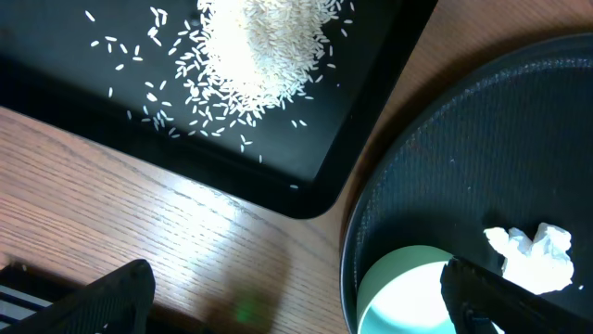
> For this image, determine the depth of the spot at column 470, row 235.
Roughly 10.4in.
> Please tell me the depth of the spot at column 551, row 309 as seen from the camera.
Roughly 2.4in.
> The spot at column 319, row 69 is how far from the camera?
Roughly 8.6in.
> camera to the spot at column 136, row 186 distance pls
Roughly 9.2in.
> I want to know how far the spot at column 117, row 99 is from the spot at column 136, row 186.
Roughly 2.6in.
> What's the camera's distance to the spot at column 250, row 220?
Roughly 9.8in.
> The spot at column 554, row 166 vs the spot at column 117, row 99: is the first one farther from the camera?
Yes.
